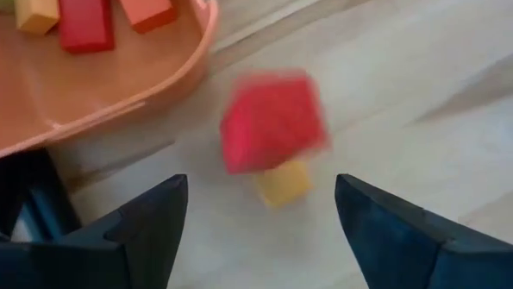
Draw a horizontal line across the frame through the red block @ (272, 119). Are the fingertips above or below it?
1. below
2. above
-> 1
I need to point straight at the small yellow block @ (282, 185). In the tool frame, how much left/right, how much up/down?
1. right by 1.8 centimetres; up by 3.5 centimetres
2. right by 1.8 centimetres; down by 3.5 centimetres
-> 2
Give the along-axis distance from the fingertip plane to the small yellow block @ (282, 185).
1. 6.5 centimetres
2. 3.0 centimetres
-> 1
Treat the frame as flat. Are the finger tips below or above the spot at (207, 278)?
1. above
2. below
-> 1
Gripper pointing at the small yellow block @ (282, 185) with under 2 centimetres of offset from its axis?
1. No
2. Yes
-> 1
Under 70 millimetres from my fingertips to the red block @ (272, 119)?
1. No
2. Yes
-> 2
